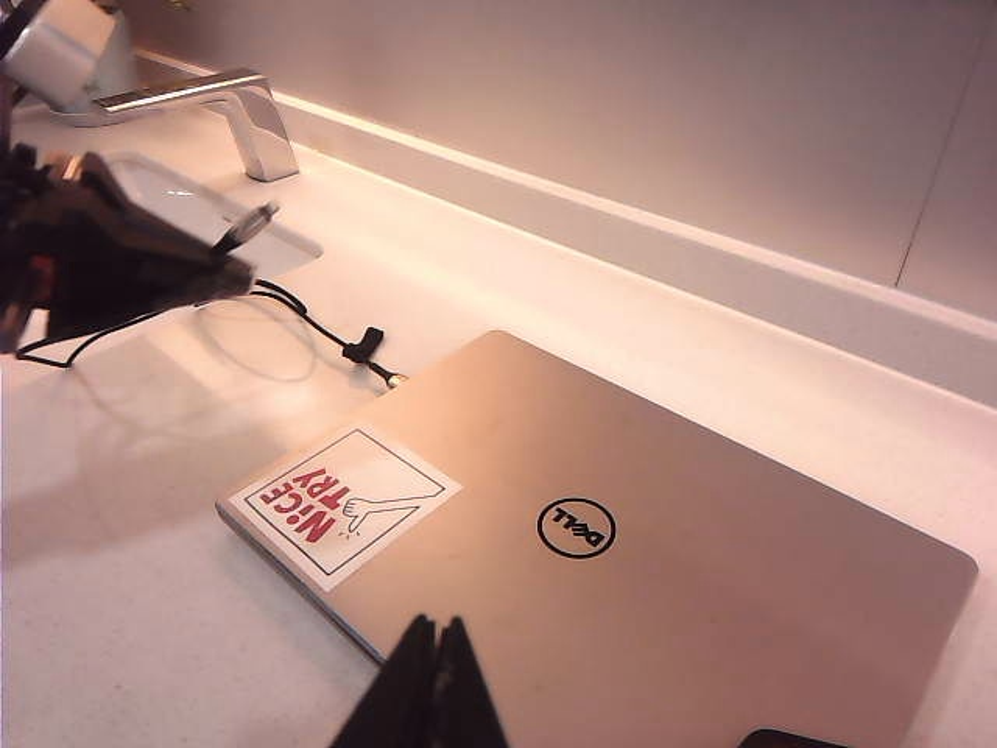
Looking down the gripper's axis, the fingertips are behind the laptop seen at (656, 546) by 0.196 meters.
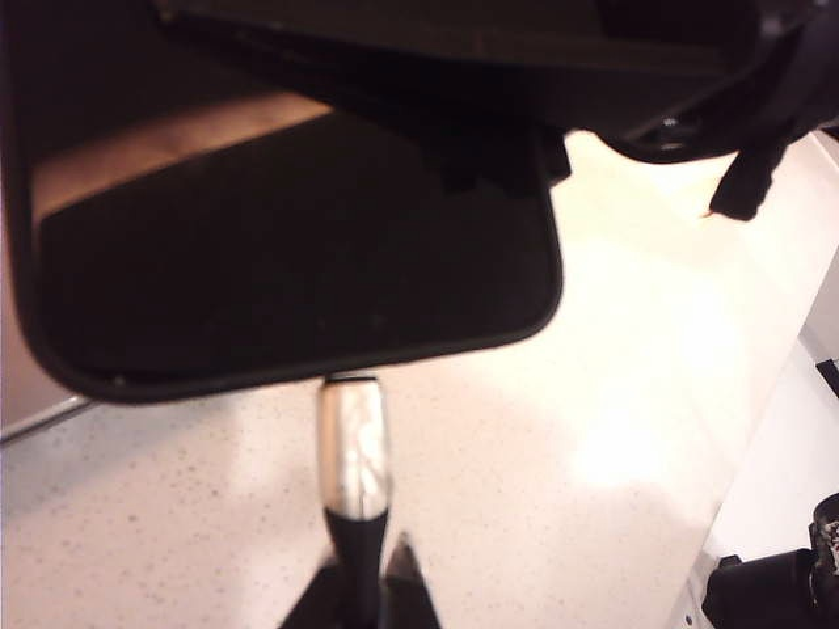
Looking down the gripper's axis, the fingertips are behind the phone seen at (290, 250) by 0.011 meters.
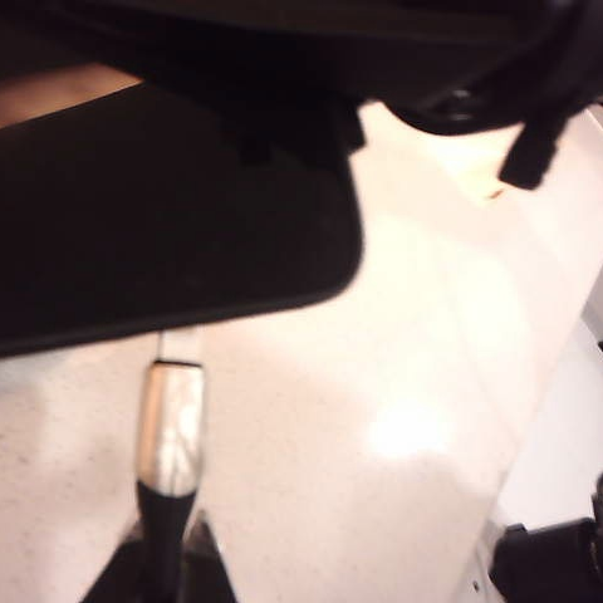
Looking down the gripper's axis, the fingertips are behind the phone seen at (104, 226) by 0.011 meters.
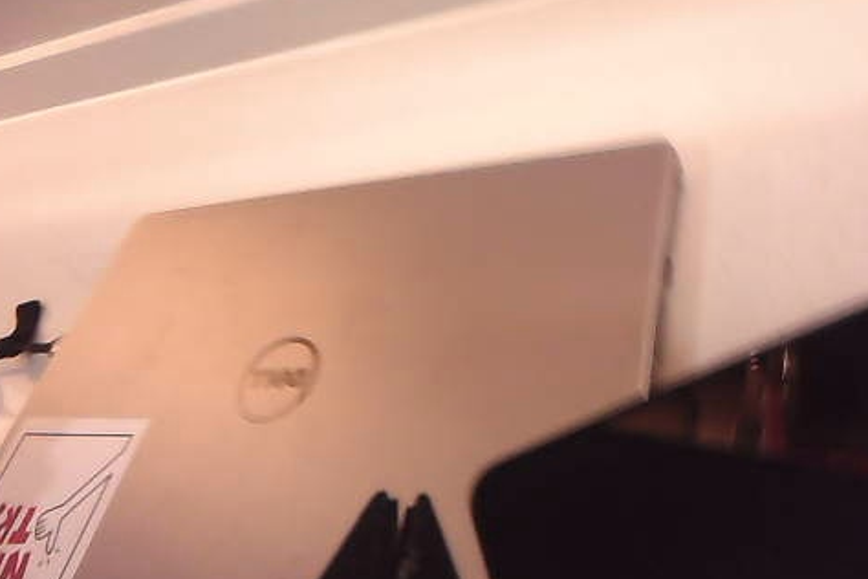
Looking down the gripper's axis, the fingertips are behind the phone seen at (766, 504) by 0.104 meters.
